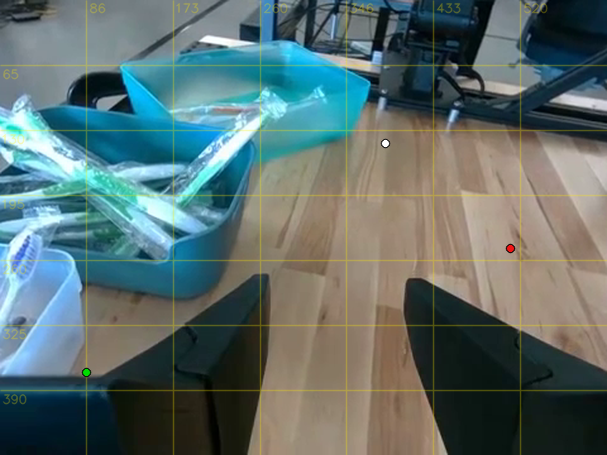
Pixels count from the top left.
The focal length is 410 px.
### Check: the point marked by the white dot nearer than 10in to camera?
no

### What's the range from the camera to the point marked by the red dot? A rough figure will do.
16in

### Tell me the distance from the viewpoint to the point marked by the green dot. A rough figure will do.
10in

